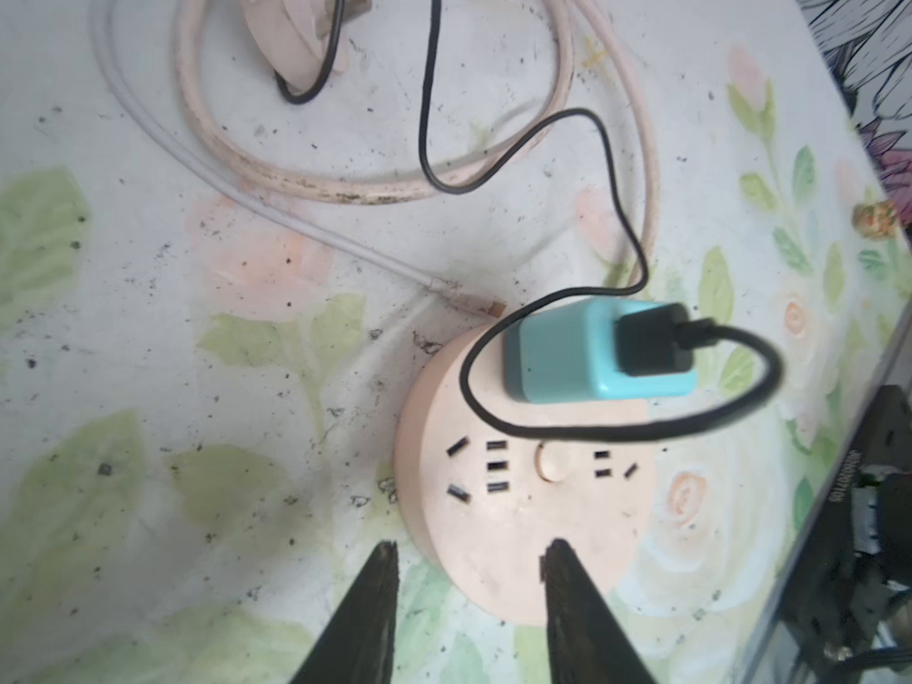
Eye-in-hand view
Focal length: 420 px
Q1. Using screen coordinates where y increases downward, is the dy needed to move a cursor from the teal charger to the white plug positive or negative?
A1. negative

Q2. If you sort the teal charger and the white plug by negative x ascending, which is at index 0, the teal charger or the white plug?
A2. the teal charger

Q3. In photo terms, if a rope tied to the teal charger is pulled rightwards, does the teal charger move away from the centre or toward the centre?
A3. away from the centre

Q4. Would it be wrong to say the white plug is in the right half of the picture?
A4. yes

